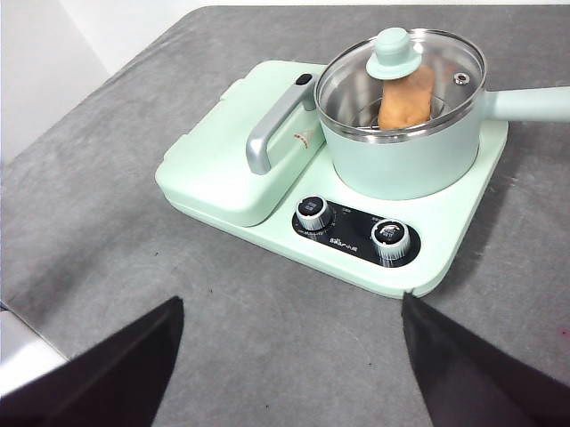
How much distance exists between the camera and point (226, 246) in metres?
0.498

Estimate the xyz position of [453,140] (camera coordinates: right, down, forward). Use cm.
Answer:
(14.2, -6.3, 35.4)

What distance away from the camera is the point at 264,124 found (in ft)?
1.409

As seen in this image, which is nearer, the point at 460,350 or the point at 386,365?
the point at 460,350

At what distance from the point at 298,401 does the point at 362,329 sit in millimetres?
88

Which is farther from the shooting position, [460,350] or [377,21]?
[377,21]

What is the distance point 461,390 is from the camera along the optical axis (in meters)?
0.087

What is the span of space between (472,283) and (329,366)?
15.7 cm

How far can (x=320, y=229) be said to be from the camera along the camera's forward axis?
1.331 ft

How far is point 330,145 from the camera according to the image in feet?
1.348

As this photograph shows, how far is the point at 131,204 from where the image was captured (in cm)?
60.2

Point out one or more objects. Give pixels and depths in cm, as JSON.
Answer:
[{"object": "lid", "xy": [403, 75], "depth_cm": 35.7}, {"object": "potato", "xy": [405, 99], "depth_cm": 37.4}]

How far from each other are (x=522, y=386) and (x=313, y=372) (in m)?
0.323

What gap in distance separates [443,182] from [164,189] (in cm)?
31.7

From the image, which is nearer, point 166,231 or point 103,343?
point 103,343

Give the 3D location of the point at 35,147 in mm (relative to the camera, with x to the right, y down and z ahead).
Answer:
(-506, -128, 794)

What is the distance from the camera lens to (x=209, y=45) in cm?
86.5

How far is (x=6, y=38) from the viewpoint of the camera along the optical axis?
1236 mm
